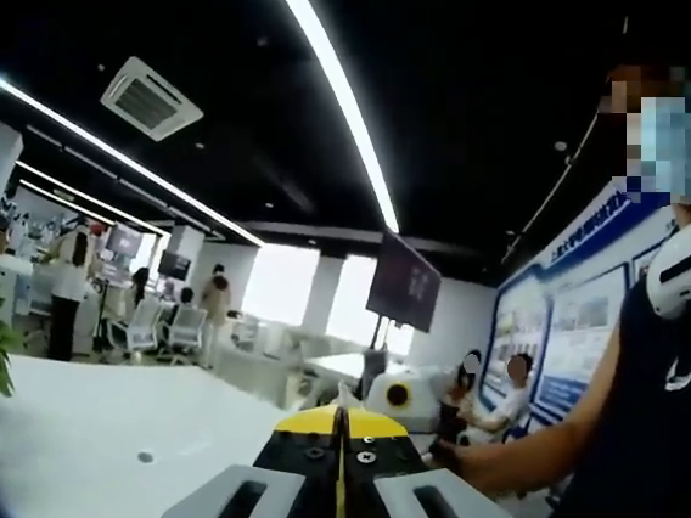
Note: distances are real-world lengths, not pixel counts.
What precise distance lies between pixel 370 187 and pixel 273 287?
10.592ft

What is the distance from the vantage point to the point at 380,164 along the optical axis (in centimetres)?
211.2

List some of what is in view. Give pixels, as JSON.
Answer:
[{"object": "white desk", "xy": [86, 433]}]

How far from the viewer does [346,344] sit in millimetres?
4529

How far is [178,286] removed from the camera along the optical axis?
3278 mm

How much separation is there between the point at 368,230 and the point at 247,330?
2.839 m

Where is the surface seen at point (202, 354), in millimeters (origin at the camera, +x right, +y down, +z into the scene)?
(-1981, 1269, 2983)

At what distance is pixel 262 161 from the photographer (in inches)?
112.04

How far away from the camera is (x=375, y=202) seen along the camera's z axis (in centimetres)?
349.0

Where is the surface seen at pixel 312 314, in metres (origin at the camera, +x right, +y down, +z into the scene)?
(-0.658, 1.084, 4.960)

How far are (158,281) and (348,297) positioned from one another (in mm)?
3405

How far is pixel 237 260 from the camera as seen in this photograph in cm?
580.9

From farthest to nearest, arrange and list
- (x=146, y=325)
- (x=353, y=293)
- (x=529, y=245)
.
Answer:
1. (x=353, y=293)
2. (x=529, y=245)
3. (x=146, y=325)

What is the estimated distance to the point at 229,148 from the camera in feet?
8.569

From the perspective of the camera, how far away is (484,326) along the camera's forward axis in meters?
4.053

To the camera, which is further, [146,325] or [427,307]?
[146,325]

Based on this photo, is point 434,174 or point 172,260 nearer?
point 434,174

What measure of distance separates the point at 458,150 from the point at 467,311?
10.417ft
